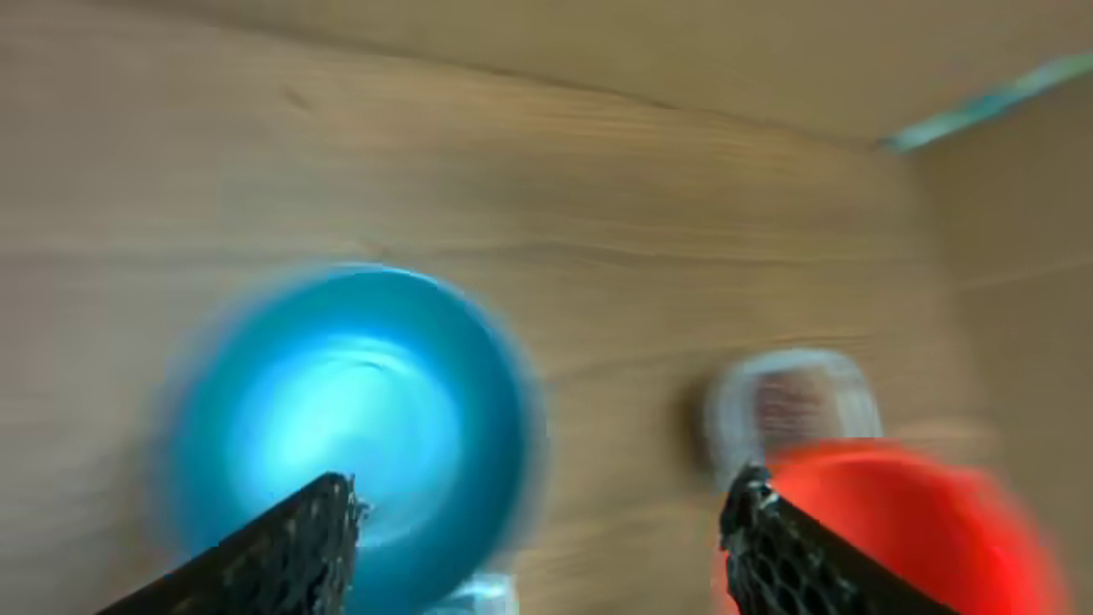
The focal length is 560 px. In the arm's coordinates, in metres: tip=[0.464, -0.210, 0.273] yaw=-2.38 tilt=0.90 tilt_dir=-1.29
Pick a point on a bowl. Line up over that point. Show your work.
Bowl: pixel (344, 429)
Where the gripper would land: (309, 490)
Offset right in the image ≈ 0.008 m
Offset up in the image ≈ 0.033 m
Image right, in the arm's axes = (cos(yaw), sin(yaw)) = (cos(-2.38), sin(-2.38)) = (-0.724, -0.690)
Image up, in the arm's axes = (-sin(yaw), cos(yaw)) = (0.690, -0.724)
Move = offset right × image right + offset up × image up = 0.008 × (-0.724, -0.690) + 0.033 × (0.690, -0.724) = (0.017, -0.029) m
New position = tip + move = (0.464, -0.210) + (0.017, -0.029) = (0.481, -0.239) m
Distance to move = √(0.017² + (-0.029)²) = 0.034 m
Lined up to begin with (within 0.02 m)? 0.034 ≥ 0.02, so no
